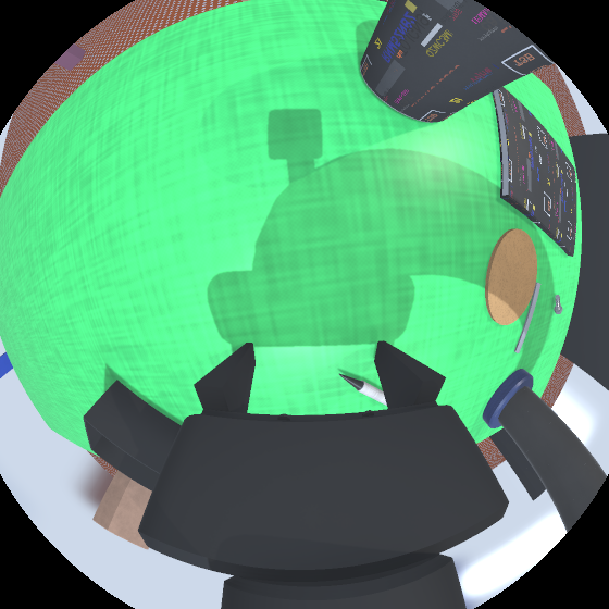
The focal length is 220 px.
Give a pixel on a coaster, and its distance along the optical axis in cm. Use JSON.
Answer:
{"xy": [510, 276], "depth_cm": 12.7}

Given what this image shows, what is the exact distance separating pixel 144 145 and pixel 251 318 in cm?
15.0

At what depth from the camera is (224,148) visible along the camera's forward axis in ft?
0.33

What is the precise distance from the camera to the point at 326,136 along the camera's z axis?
101mm

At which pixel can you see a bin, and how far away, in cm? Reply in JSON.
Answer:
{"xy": [129, 434], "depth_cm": 12.3}

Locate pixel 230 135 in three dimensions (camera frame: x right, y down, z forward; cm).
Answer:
(-4.5, -10.2, 9.8)

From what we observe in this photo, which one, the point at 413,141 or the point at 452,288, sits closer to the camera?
the point at 413,141

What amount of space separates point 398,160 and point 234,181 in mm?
101

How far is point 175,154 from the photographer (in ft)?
0.32

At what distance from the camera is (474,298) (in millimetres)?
137

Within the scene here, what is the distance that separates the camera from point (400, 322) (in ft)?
0.46

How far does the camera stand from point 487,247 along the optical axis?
4.86 inches

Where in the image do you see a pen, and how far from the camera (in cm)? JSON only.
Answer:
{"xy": [365, 388], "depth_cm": 14.7}

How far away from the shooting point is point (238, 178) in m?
0.11

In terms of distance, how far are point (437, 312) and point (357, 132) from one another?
0.14 metres

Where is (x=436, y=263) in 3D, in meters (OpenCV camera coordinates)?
(0.090, -0.028, 0.127)

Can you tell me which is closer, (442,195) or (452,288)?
(442,195)

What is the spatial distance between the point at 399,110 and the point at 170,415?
1.027 feet

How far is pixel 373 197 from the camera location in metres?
0.11
